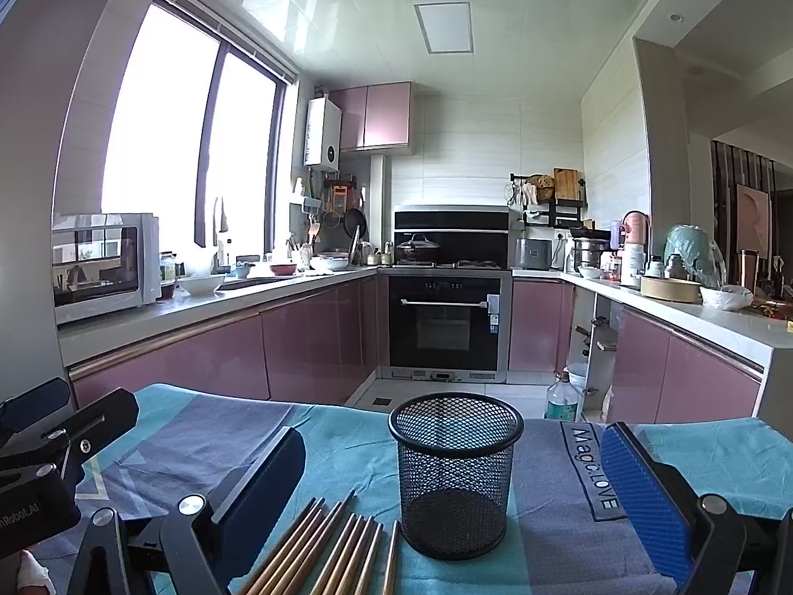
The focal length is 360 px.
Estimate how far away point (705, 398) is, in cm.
68.6
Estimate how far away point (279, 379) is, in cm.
121.3
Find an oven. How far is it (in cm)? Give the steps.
Location: (446, 323)
Endpoints: (381, 323), (510, 326)
Span in pixels = √((510 - 381)² + (326 - 323)²) = 129 px
Physical span ≈ 88.6 cm
Distance from the camera = focal length × physical span / span in pixels = 360 × 88.6 / 129 = 247.3 cm
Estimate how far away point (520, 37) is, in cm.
167.2
